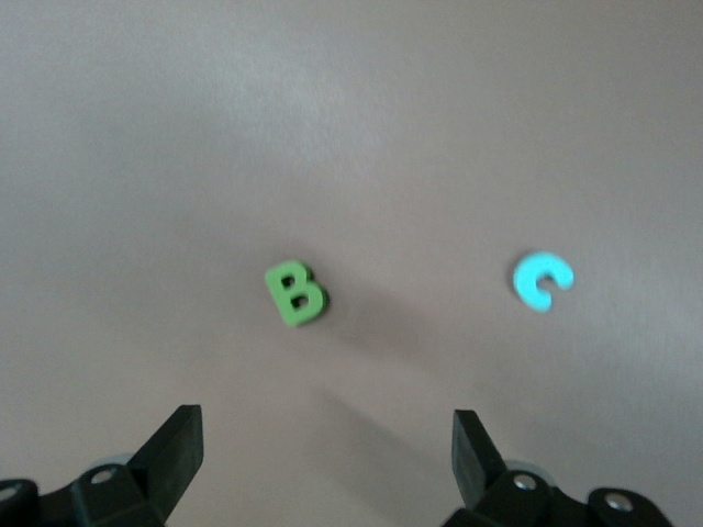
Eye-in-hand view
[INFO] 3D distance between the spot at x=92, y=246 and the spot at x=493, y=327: 22.9 centimeters
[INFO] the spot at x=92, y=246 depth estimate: 24.7 centimeters
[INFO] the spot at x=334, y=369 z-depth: 22.7 centimeters
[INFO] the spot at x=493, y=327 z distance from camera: 21.1 centimeters
